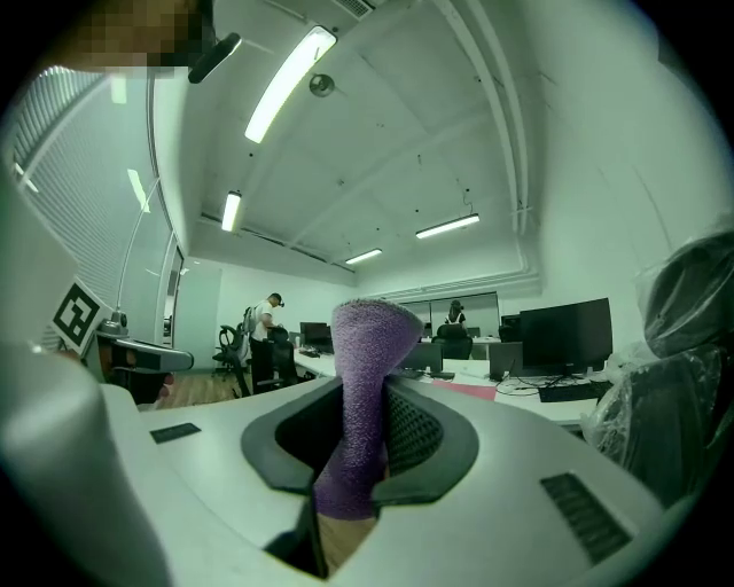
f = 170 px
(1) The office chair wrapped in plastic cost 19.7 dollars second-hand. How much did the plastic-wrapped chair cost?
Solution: The plastic-wrapped chair cost 19.7 dollars.
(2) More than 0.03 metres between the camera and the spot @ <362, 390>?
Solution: Yep.
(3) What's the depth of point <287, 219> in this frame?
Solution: Approximately 3.68 metres.
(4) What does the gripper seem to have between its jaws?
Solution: It has a fuzzy purple object that is narrow in the middle and flares out at the top.
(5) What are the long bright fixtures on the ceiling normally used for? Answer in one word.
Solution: Lighting
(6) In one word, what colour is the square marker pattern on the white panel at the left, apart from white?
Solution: Black
